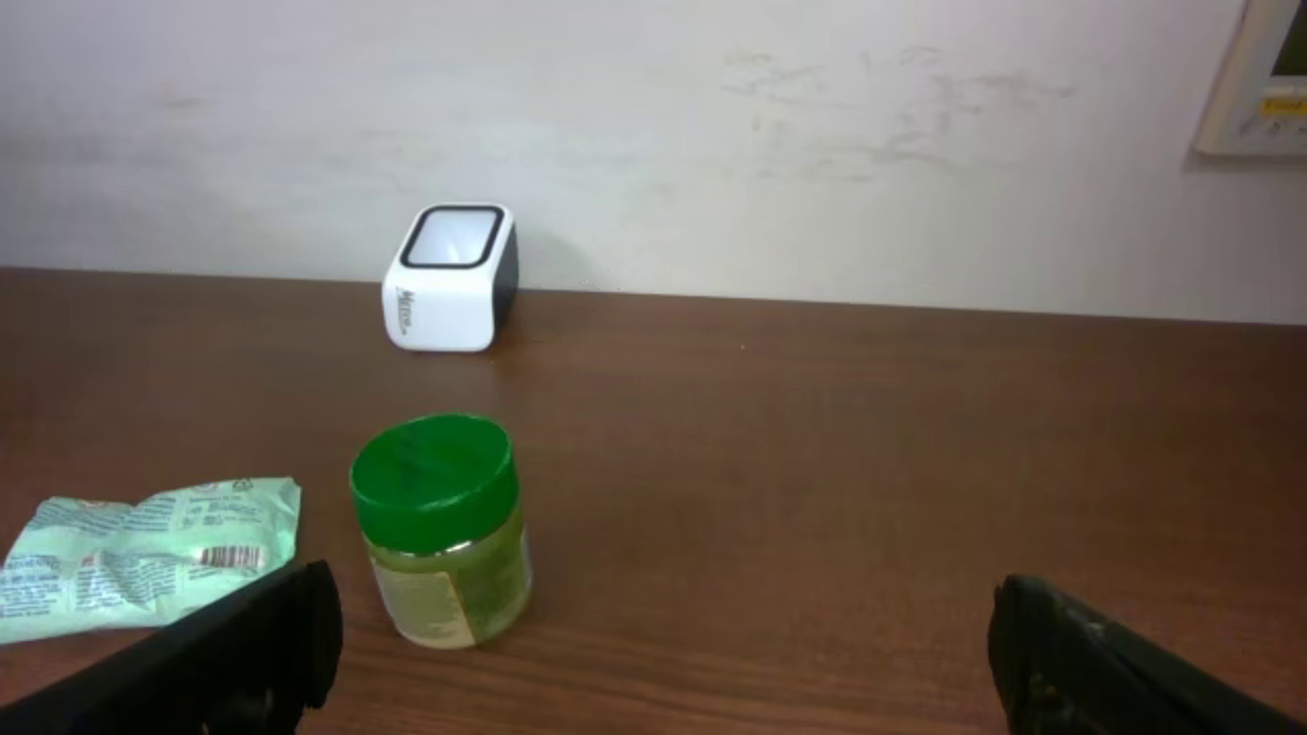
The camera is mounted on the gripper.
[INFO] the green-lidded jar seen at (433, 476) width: 60 millimeters
